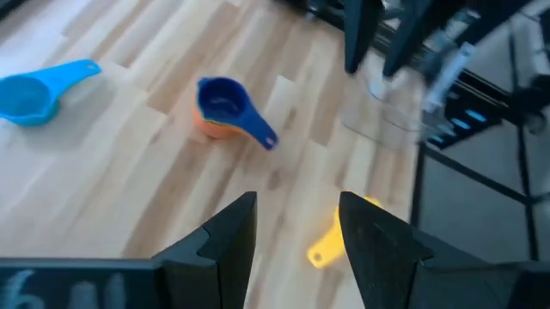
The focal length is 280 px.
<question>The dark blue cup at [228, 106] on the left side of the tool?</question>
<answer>yes</answer>
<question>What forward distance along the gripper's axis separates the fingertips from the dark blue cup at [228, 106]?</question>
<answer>0.342 metres</answer>
